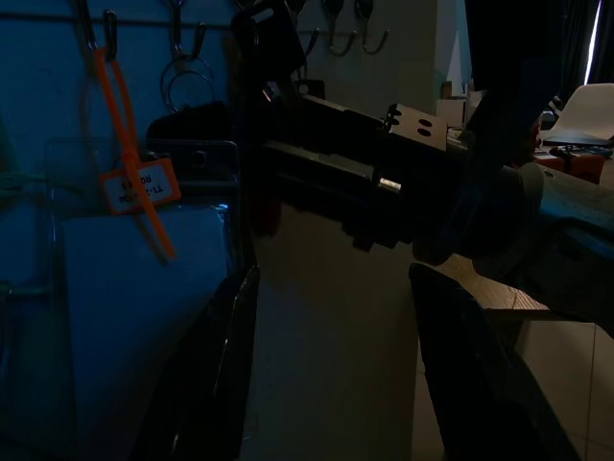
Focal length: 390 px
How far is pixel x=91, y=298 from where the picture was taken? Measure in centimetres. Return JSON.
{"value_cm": 9.8}
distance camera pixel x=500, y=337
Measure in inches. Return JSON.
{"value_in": 3.0}
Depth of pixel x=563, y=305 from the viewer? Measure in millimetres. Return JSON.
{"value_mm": 155}
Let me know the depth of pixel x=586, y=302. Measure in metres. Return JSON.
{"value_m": 0.150}
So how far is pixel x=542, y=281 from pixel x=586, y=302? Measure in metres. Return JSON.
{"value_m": 0.019}
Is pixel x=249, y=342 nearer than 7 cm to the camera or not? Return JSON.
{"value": false}
